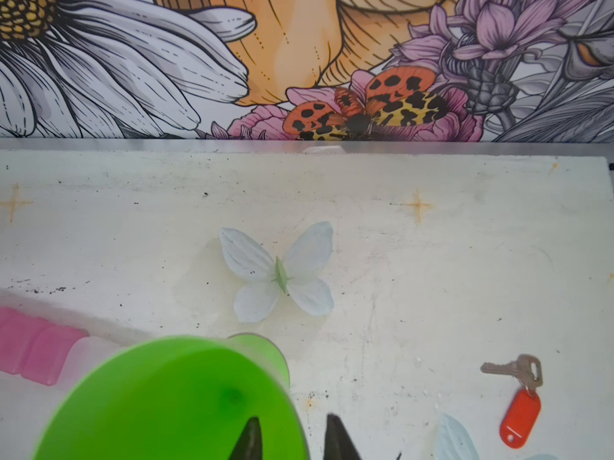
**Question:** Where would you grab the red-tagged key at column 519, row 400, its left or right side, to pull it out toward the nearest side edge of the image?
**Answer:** Right

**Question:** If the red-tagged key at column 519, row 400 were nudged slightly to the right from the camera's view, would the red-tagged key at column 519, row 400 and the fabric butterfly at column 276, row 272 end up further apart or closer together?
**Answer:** Further apart

